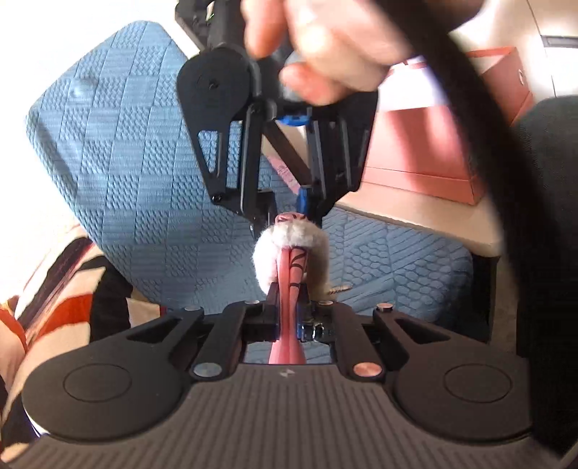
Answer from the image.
Check if point 87,279 is closer to camera than point 214,404. Write 1 for yes and 0 for no. -> 0
I want to know how far point 400,336 is from the camera. Measure in inches. -> ~2.9 inches
Find the distance between point 258,317 and the camera. Measure in inches. -> ~4.0 inches
